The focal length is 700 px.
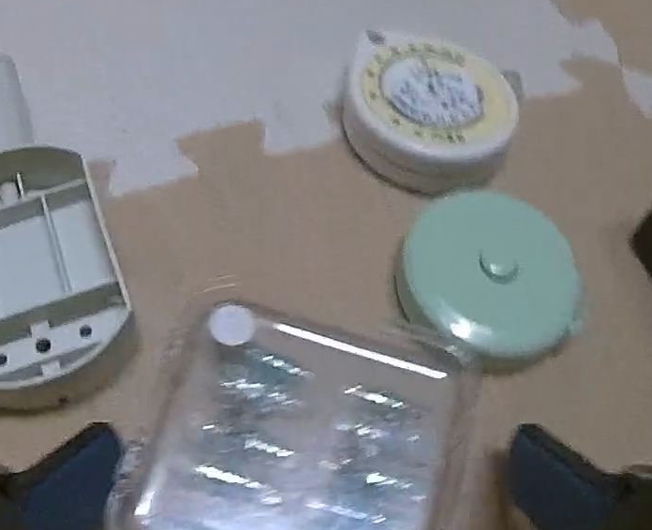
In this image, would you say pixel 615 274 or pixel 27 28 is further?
pixel 27 28

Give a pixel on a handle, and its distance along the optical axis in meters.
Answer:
[23, 272], 0.155 meters

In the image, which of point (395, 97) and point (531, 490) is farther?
point (395, 97)

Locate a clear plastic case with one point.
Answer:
(300, 451)

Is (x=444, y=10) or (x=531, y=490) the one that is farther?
(x=444, y=10)

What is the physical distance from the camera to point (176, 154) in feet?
0.644

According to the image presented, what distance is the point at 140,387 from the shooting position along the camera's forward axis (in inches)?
6.34

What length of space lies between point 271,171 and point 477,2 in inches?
4.51

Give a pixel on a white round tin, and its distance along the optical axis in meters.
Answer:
(431, 110), 0.191 meters

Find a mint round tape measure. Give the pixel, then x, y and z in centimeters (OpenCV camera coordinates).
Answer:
(491, 277), at (4.1, 0.3, 17.0)

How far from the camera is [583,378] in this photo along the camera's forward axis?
0.175 metres

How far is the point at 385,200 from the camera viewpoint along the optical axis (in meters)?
0.196

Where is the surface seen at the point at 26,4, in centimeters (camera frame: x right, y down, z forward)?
(-10.7, -9.4, 22.3)

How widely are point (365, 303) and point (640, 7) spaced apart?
0.632 ft

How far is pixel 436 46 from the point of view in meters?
0.208

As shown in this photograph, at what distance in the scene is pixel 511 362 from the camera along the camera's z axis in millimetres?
168

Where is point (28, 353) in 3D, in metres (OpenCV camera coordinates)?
(-0.067, 0.020, 0.147)

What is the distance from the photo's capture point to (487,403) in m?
0.169

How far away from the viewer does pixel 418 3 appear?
24.3 centimetres

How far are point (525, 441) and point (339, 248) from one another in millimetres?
77
